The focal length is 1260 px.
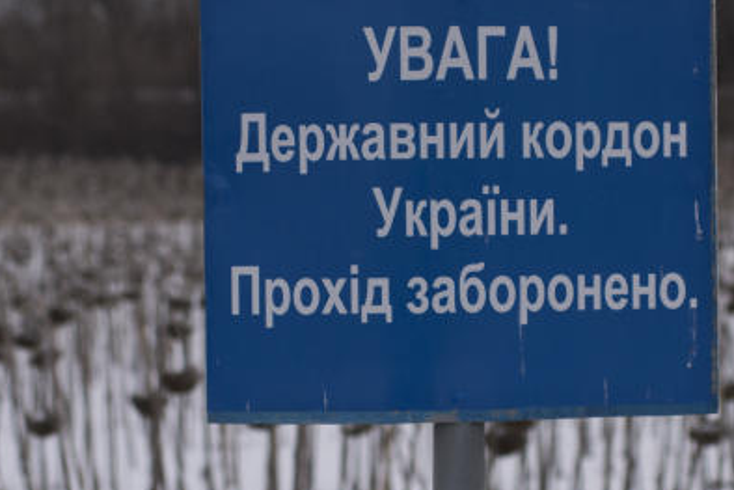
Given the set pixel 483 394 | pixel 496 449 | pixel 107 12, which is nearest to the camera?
pixel 483 394

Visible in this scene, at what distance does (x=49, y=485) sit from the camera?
7559 mm

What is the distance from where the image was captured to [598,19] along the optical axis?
210 cm

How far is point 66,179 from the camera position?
22.7 meters

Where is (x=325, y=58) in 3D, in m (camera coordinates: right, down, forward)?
(-0.07, -0.30, 2.10)

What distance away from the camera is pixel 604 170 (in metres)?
2.09

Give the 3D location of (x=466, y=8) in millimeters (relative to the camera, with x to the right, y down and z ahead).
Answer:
(164, -384, 2079)

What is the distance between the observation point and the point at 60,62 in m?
33.0

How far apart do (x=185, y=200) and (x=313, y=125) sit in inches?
734

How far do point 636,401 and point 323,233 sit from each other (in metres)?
0.59

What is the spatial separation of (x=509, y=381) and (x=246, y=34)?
71cm

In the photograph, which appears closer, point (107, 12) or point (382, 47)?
point (382, 47)

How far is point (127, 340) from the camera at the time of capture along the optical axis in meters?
10.9

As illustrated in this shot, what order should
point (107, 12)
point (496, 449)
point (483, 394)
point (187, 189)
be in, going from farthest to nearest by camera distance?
point (107, 12), point (187, 189), point (496, 449), point (483, 394)

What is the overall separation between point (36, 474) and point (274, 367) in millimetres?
6056

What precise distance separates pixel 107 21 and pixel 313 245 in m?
35.1

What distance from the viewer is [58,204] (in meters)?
18.5

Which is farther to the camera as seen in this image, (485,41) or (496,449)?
(496,449)

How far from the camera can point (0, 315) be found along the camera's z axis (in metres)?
6.41

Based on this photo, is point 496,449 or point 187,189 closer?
point 496,449

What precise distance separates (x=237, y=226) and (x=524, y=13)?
1.92 feet

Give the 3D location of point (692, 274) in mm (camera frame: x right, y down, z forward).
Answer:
(544, 49, 2077)

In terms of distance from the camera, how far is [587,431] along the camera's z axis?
25.8ft
